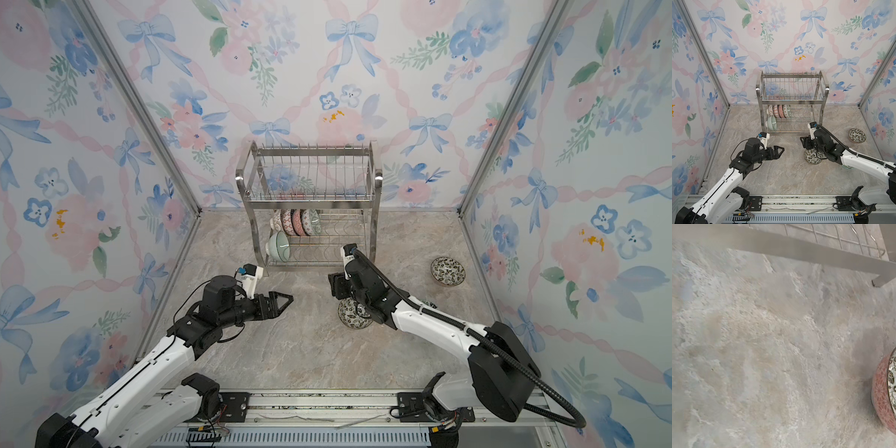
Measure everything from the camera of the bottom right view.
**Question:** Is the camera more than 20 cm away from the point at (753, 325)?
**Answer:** Yes

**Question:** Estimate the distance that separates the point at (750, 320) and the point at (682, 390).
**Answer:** About 8.4 cm

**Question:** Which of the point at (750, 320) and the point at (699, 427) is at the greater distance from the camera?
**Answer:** The point at (750, 320)

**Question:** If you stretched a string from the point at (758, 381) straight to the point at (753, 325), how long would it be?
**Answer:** About 5.3 cm

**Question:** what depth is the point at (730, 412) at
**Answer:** About 23.3 cm

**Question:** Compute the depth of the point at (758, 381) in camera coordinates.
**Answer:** About 25.2 cm

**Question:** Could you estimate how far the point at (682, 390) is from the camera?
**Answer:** About 22.3 cm

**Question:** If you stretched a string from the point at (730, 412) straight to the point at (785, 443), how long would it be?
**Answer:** About 5.9 cm

